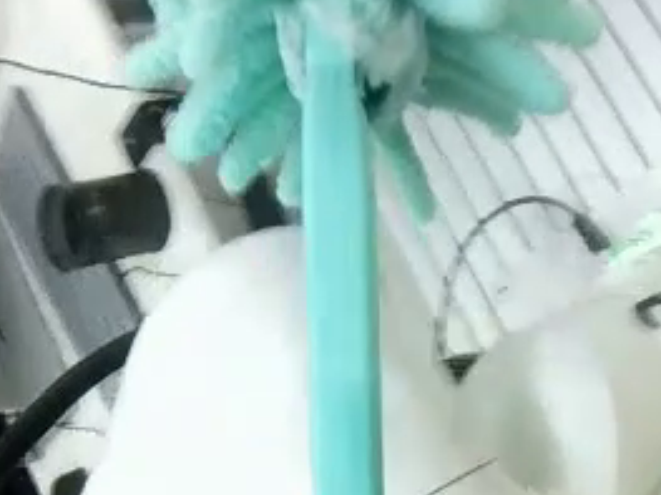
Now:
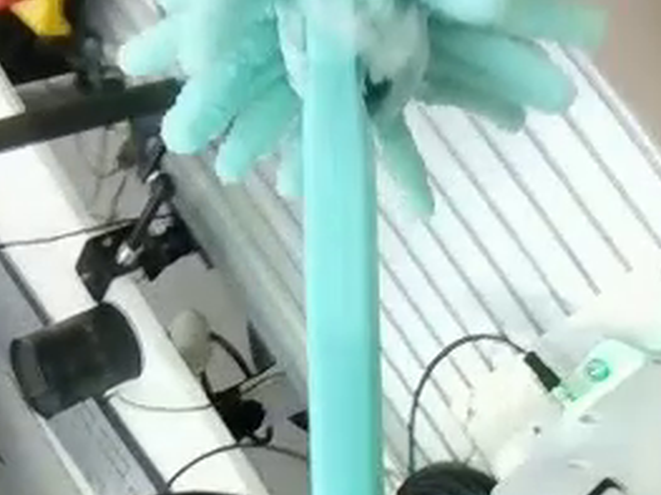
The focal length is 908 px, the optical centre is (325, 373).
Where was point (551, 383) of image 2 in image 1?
[599, 246]
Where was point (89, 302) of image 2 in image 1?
[126, 167]
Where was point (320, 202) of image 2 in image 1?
moved
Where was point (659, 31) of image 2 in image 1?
out of view
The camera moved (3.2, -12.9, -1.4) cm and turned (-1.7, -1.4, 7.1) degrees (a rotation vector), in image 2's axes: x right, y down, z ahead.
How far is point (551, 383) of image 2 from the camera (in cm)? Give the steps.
In image 1: (599, 246)
Lens distortion: too large to triangulate
Depth by eye ~ 57.9 cm
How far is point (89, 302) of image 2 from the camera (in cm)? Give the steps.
In image 1: (126, 167)
Lens distortion: too large to triangulate
Depth by eye ~ 86.5 cm
